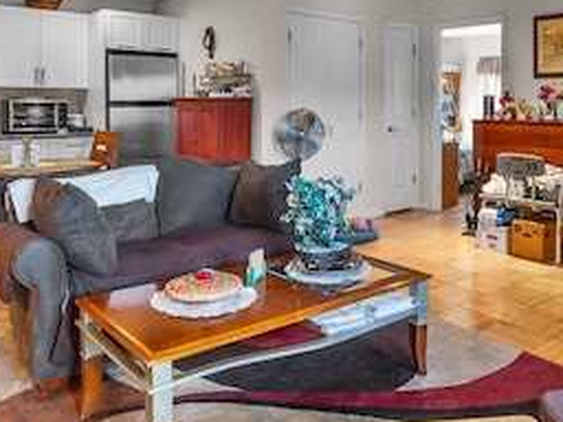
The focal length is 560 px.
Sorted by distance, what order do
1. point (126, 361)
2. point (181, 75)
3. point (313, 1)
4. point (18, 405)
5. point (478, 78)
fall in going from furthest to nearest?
point (478, 78) → point (181, 75) → point (313, 1) → point (18, 405) → point (126, 361)

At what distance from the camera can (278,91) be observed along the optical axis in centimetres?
487

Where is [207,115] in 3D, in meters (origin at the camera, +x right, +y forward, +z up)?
(-0.62, 4.99, 0.88)

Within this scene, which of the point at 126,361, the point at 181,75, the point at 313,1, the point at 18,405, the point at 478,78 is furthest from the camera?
the point at 478,78

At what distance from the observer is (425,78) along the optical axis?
19.5ft

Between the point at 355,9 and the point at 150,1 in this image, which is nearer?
the point at 355,9

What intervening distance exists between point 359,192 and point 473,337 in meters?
2.92

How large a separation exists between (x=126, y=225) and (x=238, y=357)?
4.49ft

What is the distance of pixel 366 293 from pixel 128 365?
87 centimetres

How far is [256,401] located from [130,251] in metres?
1.01

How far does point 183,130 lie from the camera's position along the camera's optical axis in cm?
540

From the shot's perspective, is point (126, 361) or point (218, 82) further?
point (218, 82)

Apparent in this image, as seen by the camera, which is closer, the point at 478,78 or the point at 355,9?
the point at 355,9

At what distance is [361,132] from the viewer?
5.62 metres

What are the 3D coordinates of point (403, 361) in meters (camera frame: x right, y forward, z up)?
(0.59, 2.70, -0.67)

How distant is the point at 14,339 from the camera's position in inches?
123

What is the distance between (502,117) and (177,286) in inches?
149

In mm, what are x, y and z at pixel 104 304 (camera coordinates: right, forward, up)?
(-621, 2244, -310)

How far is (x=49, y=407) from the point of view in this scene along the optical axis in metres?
2.50

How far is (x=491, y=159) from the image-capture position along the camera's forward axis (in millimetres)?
4945

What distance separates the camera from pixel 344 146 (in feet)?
18.0

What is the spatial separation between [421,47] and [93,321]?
483 centimetres

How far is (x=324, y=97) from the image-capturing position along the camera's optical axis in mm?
5262
